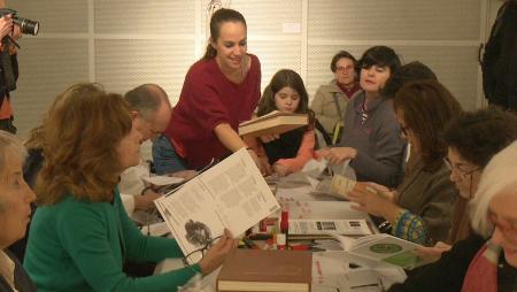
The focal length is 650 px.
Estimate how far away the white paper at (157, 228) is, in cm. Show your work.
Opposite edges: (142, 232), (168, 227)
True size across the line of sight ≈ 9.3 cm
Size in pixels = √((168 − 142)² + (232 − 227)²) = 26 px
Depth = focal length × true size / size in pixels = 650 × 9.3 / 26 = 232.5 cm
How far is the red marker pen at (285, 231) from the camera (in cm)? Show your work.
Opposite edges: (285, 210), (285, 247)
True size across the line of sight ≈ 12.6 cm
Size in pixels = 247 − 210 = 37 px
Depth = focal length × true size / size in pixels = 650 × 12.6 / 37 = 221.4 cm
